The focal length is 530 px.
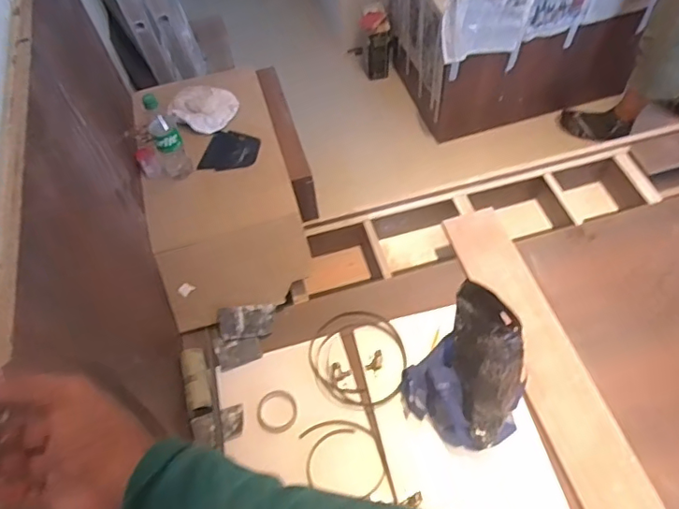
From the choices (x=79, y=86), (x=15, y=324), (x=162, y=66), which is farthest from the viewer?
(x=162, y=66)

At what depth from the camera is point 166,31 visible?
169.4cm

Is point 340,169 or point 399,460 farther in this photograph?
point 340,169

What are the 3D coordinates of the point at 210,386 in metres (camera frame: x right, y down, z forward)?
(-0.279, 0.287, 1.150)

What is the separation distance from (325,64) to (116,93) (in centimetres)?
116.7

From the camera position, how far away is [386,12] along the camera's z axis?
2.04 meters

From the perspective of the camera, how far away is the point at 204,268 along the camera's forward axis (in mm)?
1264

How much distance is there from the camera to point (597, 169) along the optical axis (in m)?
1.59

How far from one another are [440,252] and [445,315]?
307 millimetres

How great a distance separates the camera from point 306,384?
1167 millimetres

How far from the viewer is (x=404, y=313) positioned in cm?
133.9

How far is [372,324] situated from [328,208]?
0.88m

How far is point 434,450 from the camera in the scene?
1.12m

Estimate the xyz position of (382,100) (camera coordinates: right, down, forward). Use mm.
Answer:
(170, -616, 2125)

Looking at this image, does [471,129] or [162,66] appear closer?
[162,66]

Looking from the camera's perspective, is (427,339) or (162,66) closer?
(427,339)

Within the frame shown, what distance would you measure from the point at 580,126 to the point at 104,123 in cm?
163.6

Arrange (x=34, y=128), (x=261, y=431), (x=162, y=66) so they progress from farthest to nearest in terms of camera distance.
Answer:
(x=162, y=66) > (x=261, y=431) > (x=34, y=128)

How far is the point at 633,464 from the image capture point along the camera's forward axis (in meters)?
1.06

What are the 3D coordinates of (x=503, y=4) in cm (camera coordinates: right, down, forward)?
(48.0, -73.2, 155.3)

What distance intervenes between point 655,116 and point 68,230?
75.30 inches

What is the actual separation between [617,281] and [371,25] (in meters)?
1.29

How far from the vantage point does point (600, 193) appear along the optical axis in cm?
159.1
